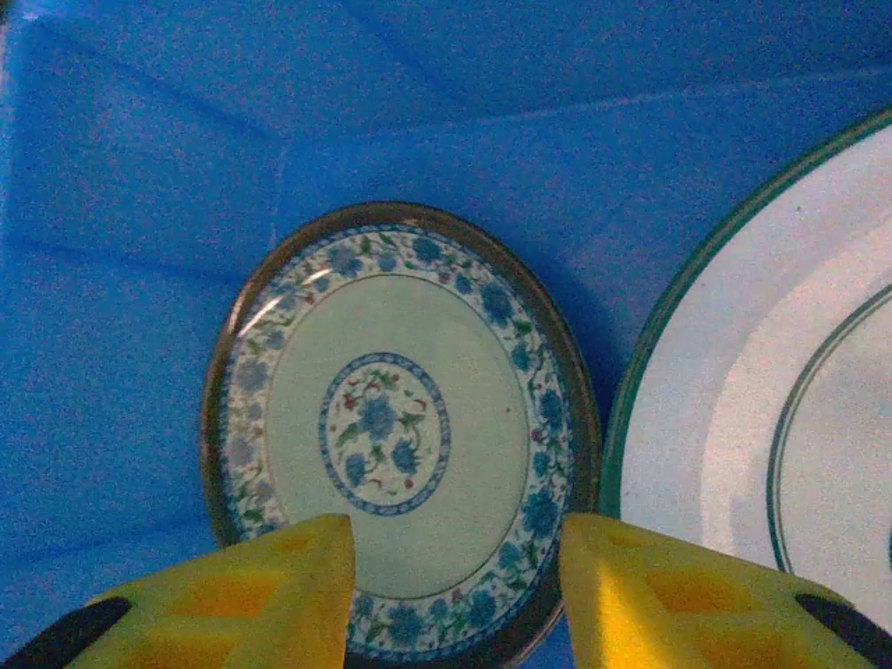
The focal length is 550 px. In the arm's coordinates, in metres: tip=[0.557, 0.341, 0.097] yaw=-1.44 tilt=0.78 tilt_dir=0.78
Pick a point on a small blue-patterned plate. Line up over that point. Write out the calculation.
Small blue-patterned plate: pixel (397, 382)
Spot straight below the gripper: (566, 498)
Error right in the image ≈ -0.058 m
Error up in the image ≈ 0.032 m
Image right, in the arm's axes = (cos(yaw), sin(yaw)) = (cos(-1.44), sin(-1.44)) = (0.130, -0.991)
Image up, in the arm's axes = (-sin(yaw), cos(yaw)) = (0.991, 0.130)
Move = error right * image right + error up * image up = -0.058 * (0.130, -0.991) + 0.032 * (0.991, 0.130) = (0.024, 0.062) m
Goal = tip + move = (0.557, 0.341) + (0.024, 0.062) = (0.581, 0.403) m
Distance to move = sqrt(0.024^2 + 0.062^2) = 0.066 m
Already lined up (within 0.02 m)? 0.066 >= 0.02, so no
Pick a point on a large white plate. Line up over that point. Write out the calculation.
Large white plate: pixel (750, 432)
Spot straight below the gripper: (566, 498)
Error right in the image ≈ 0.044 m
Error up in the image ≈ 0.016 m
Image right, in the arm's axes = (cos(yaw), sin(yaw)) = (cos(-1.44), sin(-1.44)) = (0.130, -0.991)
Image up, in the arm's axes = (-sin(yaw), cos(yaw)) = (0.991, 0.130)
Move = error right * image right + error up * image up = 0.044 * (0.130, -0.991) + 0.016 * (0.991, 0.130) = (0.022, -0.042) m
Goal = tip + move = (0.557, 0.341) + (0.022, -0.042) = (0.579, 0.299) m
Distance to move = sqrt(0.022^2 + (-0.042)^2) = 0.047 m
Already lined up (within 0.02 m)? 0.047 >= 0.02, so no
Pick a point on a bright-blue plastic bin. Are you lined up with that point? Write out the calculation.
Bright-blue plastic bin: pixel (177, 133)
Spot straight below the gripper: (566, 498)
Error right in the image ≈ -0.120 m
Error up in the image ≈ 0.118 m
Image right, in the arm's axes = (cos(yaw), sin(yaw)) = (cos(-1.44), sin(-1.44)) = (0.130, -0.991)
Image up, in the arm's axes = (-sin(yaw), cos(yaw)) = (0.991, 0.130)
Move = error right * image right + error up * image up = -0.120 * (0.130, -0.991) + 0.118 * (0.991, 0.130) = (0.101, 0.134) m
Goal = tip + move = (0.557, 0.341) + (0.101, 0.134) = (0.658, 0.475) m
Distance to move = sqrt(0.101^2 + 0.134^2) = 0.168 m
Lined up (within 0.02 m)? 0.168 >= 0.02, so no
